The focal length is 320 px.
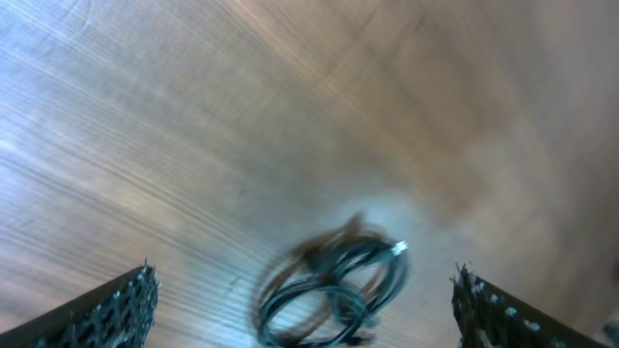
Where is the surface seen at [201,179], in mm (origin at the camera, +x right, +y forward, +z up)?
(-80, 231, -3)

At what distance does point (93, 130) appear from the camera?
0.635 feet

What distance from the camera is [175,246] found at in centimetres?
24.3

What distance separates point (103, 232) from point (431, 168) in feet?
0.962

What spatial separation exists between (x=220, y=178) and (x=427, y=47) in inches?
8.06

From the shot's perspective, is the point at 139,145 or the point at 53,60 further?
the point at 139,145

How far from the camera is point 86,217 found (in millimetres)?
210

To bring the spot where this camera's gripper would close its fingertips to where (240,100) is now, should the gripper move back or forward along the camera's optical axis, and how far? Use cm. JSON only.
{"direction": "forward", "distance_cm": 12.7}

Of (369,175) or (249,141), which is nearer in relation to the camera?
(249,141)

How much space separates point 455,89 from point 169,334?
34.2cm

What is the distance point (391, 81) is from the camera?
10.48 inches

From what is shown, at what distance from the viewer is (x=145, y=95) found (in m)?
0.198

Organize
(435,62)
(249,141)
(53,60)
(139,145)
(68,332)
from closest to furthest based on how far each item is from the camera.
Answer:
(68,332) → (53,60) → (139,145) → (249,141) → (435,62)

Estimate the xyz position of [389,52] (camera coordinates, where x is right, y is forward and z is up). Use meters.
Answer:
(0.065, 0.256, 0.100)

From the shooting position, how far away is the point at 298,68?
0.231m

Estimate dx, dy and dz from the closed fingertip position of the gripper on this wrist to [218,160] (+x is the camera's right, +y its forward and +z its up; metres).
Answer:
(-0.067, 0.136, 0.044)

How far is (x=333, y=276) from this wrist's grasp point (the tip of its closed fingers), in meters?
0.222

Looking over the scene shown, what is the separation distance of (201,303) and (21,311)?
0.120 meters

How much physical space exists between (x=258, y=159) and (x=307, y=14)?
0.110 m

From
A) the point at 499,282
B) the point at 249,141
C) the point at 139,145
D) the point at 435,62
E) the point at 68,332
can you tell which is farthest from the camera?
the point at 499,282

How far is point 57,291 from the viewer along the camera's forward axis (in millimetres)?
220

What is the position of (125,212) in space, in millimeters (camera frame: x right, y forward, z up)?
(-130, 218, -26)

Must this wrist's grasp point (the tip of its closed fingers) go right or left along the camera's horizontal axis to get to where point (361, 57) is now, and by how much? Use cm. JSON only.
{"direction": "right", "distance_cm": 4.1}

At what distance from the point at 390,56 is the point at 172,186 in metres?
0.198

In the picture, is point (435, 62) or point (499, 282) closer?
point (435, 62)

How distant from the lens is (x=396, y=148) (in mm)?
294

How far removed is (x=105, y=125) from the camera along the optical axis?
0.195 meters
